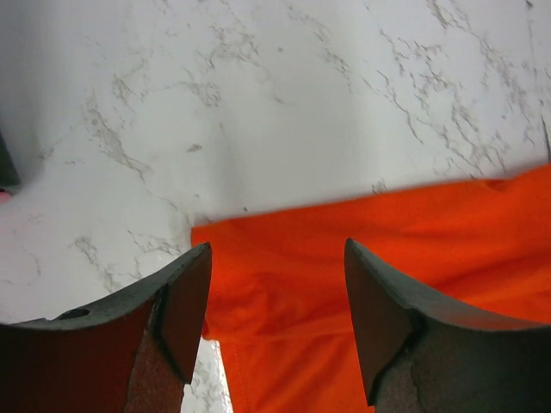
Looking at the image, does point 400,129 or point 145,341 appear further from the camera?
point 400,129

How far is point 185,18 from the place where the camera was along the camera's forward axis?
259 millimetres

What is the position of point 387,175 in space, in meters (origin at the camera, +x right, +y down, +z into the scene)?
(0.088, -0.026, 0.276)

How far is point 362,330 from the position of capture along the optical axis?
0.384 ft

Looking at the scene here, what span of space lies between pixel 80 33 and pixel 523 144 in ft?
1.210

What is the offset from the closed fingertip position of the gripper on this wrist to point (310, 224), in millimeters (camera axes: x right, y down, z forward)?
(25, -5, 119)

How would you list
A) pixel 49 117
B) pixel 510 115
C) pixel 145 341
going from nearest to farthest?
pixel 145 341, pixel 49 117, pixel 510 115

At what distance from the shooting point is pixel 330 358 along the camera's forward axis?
274 millimetres

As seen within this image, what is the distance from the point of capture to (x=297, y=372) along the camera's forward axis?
0.271 metres

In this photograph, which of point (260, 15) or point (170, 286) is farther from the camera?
point (260, 15)

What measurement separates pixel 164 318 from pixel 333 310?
0.204m

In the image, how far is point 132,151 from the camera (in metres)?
0.258

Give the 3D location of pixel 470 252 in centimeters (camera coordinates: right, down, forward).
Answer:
(15.9, 3.7, 28.0)

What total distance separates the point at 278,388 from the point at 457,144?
0.815ft

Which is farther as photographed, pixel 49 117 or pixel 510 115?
pixel 510 115

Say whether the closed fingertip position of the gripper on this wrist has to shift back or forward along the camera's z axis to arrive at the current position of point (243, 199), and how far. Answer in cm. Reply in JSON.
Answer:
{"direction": "forward", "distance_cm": 11.7}

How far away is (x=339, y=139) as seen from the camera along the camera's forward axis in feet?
0.891

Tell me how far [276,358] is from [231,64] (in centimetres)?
23.6

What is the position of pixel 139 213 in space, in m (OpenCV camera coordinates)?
(-0.108, 0.005, 0.260)

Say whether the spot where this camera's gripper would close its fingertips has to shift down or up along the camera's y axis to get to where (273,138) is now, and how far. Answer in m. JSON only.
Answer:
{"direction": "up", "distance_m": 0.074}

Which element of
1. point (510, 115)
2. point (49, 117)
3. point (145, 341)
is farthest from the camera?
point (510, 115)

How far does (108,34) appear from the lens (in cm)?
25.4

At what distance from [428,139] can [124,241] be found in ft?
0.843

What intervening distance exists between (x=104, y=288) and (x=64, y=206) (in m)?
0.070

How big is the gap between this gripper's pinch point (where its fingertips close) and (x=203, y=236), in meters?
0.123

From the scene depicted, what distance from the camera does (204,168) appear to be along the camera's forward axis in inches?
10.36

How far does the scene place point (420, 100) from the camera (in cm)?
27.7
